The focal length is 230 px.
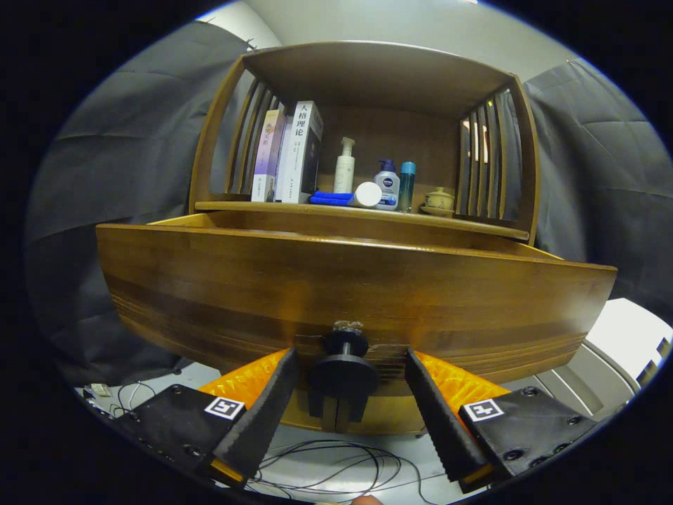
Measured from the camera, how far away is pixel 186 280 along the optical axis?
129 mm

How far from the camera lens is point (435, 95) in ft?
1.371

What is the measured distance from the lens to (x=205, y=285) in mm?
128

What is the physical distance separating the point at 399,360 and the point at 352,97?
2.304 feet

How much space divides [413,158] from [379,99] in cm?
23.1

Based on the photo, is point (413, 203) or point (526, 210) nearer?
point (526, 210)

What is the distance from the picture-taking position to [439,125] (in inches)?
21.52

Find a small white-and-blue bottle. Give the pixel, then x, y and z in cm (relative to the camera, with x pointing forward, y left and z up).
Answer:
(388,186), at (50.6, -11.7, 17.9)

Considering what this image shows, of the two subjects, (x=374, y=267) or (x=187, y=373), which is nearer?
(x=374, y=267)

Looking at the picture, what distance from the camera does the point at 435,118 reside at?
543mm

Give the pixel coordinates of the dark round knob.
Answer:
[345,375]

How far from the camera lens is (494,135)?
354 mm

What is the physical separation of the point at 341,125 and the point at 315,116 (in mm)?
182

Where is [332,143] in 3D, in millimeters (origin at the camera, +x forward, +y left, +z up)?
(600, 19, 363)

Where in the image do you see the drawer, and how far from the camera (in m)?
[354,280], 0.117 m

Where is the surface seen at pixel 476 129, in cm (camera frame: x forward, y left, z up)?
(44.5, -36.0, 38.9)

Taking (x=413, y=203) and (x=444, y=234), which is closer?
(x=444, y=234)

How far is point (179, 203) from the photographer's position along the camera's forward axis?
734 millimetres

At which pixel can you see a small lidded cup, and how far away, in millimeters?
(437,200), 508 millimeters

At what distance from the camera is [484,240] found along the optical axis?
29.1 centimetres

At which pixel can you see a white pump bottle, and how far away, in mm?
[345, 167], 510 mm

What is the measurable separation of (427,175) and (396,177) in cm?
15.3

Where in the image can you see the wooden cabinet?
(365, 71)
